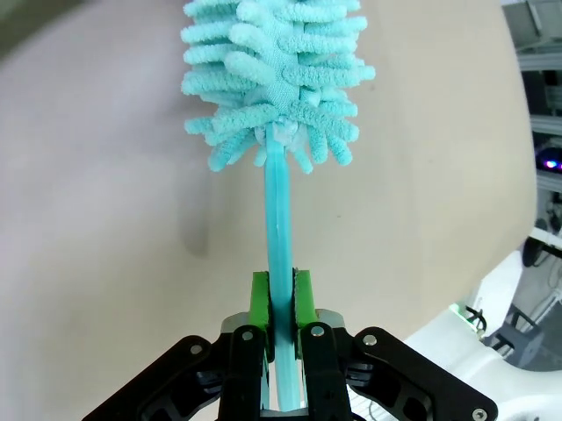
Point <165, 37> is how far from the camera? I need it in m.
Approx. 0.180 metres
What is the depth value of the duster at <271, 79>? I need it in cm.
Approx. 10.3 centimetres
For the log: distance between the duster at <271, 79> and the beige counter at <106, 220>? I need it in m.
Approx. 0.164 metres
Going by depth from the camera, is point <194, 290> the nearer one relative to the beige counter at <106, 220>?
No
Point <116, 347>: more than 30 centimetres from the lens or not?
No
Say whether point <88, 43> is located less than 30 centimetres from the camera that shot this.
Yes
